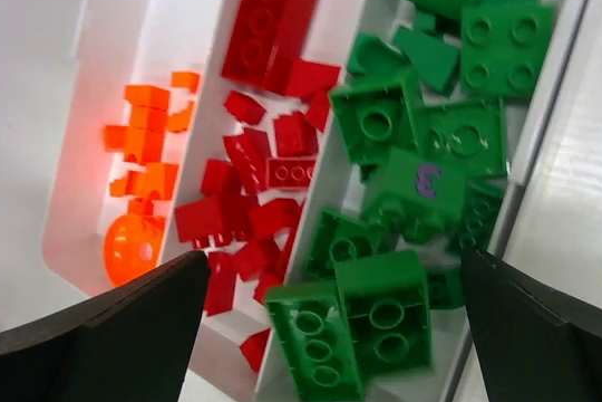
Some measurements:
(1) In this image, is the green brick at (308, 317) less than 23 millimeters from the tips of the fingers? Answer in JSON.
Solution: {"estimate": false}
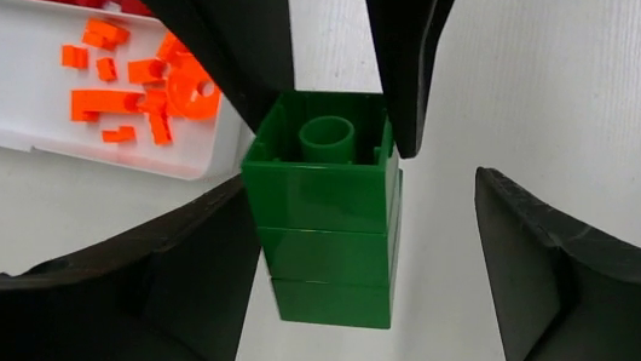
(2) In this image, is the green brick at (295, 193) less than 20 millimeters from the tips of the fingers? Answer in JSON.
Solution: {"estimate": false}
